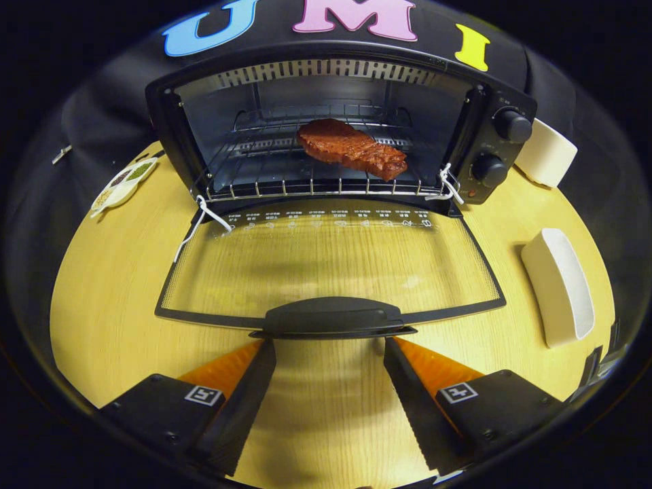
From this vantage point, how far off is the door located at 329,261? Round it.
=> Its depth is about 20 centimeters.
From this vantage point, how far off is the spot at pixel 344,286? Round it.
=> Its depth is about 19 centimeters.
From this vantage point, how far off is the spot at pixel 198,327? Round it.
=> Its depth is about 17 centimeters.
